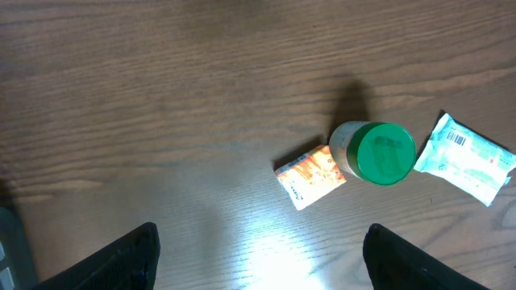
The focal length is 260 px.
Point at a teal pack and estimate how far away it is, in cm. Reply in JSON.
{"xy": [463, 158], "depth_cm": 34.9}
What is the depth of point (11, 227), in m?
0.298
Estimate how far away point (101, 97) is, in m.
0.310
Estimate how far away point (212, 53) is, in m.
0.319
